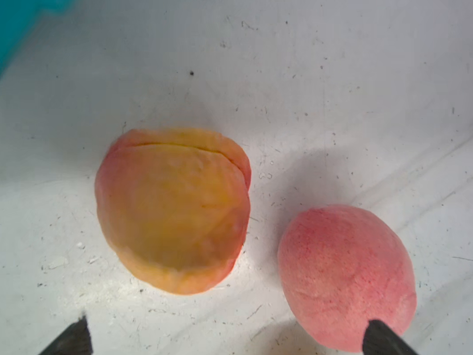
How much up or down, in gripper terms, separates the jaws' aim from the orange-pink peach? (in inches) Use a full sentence. Answer: The up/down offset of the orange-pink peach from the tool axis, in the end effector's frame, is 0.9in up.
How much reach is still needed along the approach axis to get level with the orange-pink peach? (in inches) Use a full sentence. Answer: Along the gripper's pointing direction, the orange-pink peach lies ahead of the fingertips by 1.2in.
How big is the sideways gap from the hand to the orange-pink peach, and which way? (in inches) Use a full sentence. Answer: The left-right offset of the orange-pink peach with respect to the end effector is 0.7in left.
